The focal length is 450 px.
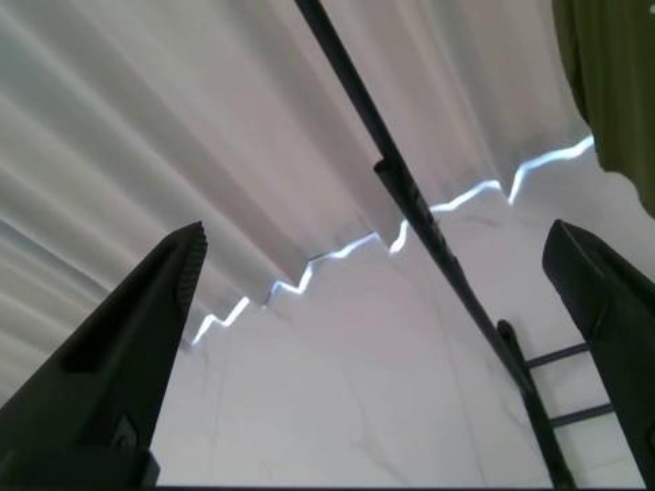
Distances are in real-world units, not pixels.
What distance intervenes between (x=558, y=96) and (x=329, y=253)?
35.10 inches

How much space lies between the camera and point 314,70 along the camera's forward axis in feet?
3.857

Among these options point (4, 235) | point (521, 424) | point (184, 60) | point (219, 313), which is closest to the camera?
point (521, 424)

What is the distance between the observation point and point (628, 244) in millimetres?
1066

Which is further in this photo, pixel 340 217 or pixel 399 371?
pixel 340 217

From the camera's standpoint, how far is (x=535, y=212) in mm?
1286

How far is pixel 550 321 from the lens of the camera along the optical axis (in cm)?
105.3

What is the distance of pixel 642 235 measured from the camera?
1.065 meters

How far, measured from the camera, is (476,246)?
1319mm

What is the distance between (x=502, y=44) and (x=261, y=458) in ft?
4.321

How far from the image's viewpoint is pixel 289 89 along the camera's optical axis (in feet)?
3.854

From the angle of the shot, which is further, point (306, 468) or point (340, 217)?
point (340, 217)

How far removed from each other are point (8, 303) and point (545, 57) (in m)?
1.907

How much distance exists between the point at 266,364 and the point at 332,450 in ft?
1.328

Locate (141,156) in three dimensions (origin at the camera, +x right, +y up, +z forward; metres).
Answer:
(-0.530, 0.255, 1.273)

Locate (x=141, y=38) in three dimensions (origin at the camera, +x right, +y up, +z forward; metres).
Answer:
(-0.450, 0.501, 1.076)

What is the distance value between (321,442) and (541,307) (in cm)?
67.4

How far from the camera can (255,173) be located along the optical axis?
1.385m

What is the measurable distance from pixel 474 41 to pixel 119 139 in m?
0.995

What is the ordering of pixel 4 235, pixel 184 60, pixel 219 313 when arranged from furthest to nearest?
pixel 219 313, pixel 4 235, pixel 184 60

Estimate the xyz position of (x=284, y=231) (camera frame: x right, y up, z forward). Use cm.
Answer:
(-14.8, 5.0, 155.6)

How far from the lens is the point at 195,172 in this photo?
1.333 meters

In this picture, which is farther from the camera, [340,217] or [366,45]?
[340,217]
